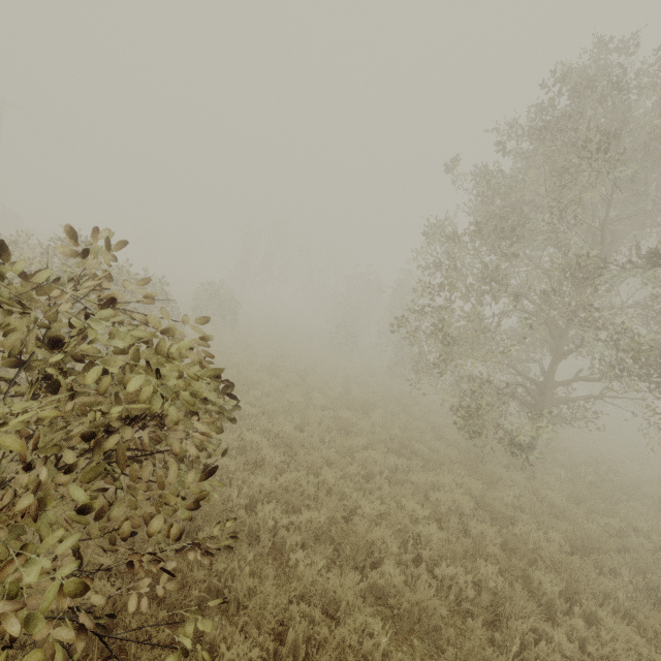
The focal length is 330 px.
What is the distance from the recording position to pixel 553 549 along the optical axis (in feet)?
19.1

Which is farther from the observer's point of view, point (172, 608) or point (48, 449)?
point (172, 608)

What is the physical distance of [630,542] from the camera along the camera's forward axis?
24.3 ft

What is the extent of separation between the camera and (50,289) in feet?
8.54

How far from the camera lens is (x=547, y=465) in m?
10.3

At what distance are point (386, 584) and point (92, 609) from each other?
3543mm

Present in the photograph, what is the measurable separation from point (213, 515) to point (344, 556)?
207 cm

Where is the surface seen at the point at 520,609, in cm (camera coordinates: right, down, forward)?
(269, 397, 470)

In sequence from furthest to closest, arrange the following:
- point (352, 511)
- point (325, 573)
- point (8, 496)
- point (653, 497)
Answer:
point (653, 497)
point (352, 511)
point (325, 573)
point (8, 496)

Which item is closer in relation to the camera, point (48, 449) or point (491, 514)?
point (48, 449)

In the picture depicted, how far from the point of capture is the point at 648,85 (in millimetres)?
6750

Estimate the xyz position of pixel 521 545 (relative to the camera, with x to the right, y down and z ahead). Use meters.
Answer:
(3.39, 3.83, 5.88)

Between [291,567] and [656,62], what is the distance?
1274 centimetres

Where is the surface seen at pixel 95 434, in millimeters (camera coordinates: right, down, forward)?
(-1518, 670, 2135)

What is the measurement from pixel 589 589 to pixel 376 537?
3631mm

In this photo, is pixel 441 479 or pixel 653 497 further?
pixel 653 497

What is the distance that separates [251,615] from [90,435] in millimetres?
2969

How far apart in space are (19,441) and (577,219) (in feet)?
31.0

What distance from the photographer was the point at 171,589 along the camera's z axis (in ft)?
11.1

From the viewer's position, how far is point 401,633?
425 cm

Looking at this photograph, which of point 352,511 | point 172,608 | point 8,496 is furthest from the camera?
point 352,511

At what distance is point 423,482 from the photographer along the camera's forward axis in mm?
7477

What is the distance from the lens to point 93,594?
2.33 meters
